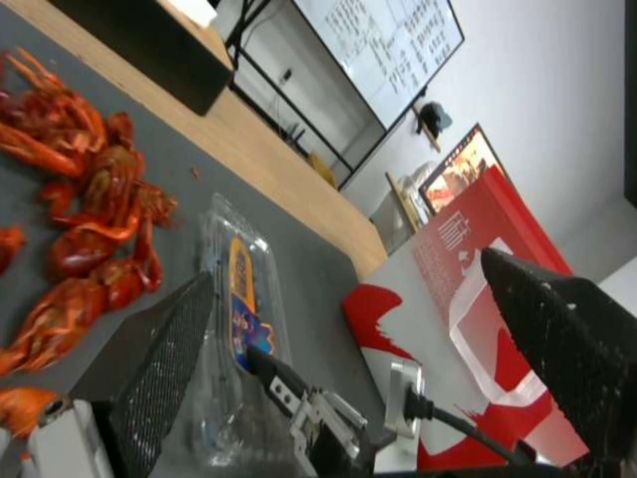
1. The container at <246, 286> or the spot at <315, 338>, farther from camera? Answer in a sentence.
From the camera's viewpoint, the farther of the container at <246, 286> and the spot at <315, 338> is the spot at <315, 338>.
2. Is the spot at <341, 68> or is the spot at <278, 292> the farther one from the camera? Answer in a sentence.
Out of the spot at <341, 68> and the spot at <278, 292>, the one further from the camera is the spot at <341, 68>.
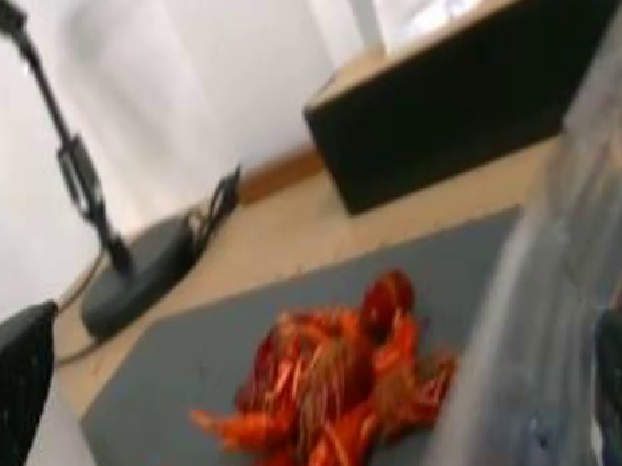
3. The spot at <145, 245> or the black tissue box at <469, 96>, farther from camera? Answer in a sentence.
From the camera's viewpoint, the farther of the spot at <145, 245> and the black tissue box at <469, 96> is the spot at <145, 245>.
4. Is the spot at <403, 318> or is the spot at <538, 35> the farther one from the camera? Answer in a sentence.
Out of the spot at <403, 318> and the spot at <538, 35>, the one further from the camera is the spot at <538, 35>.
